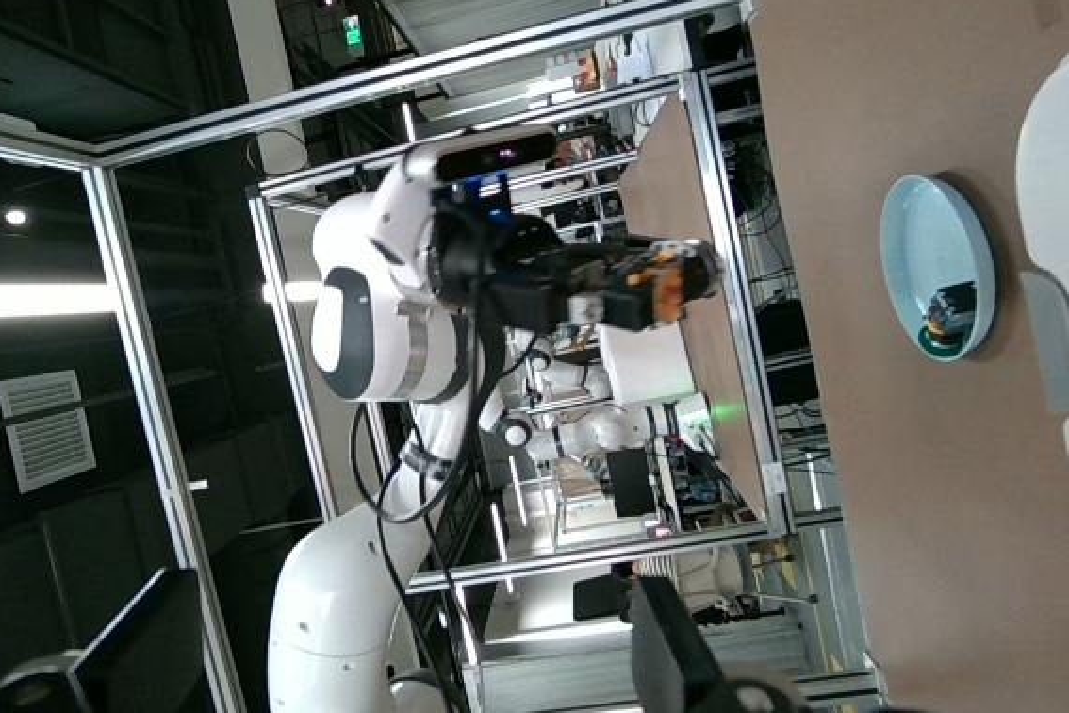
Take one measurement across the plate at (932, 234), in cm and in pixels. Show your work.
Actual size ≈ 17.9 cm
Edge pixels: (915, 176), (961, 357)
Size in the image = √((961 - 915)² + (357 - 176)²) = 187 px
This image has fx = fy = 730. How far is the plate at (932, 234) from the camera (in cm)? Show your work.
Distance from the camera = focal length · actual size / size in the image = 730 · 17.9 / 187 = 69.9 cm
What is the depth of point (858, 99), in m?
0.818
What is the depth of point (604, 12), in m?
1.188
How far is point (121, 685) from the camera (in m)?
0.116
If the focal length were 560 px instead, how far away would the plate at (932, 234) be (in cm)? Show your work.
Distance from the camera = focal length · actual size / size in the image = 560 · 17.9 / 187 = 53.6 cm
